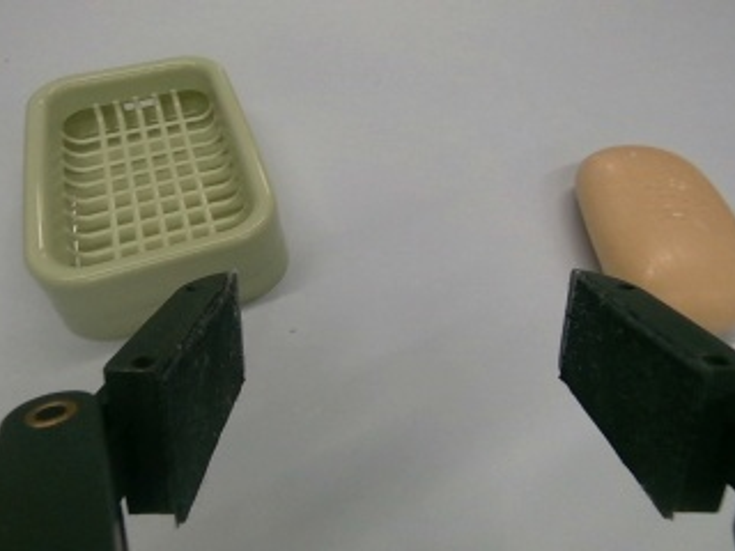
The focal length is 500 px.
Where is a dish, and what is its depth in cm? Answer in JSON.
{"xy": [150, 191], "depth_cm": 20.4}
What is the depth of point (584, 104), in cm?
26.9
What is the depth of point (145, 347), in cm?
7.2
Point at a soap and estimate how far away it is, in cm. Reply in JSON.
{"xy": [669, 235], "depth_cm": 18.0}
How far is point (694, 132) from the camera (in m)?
0.26
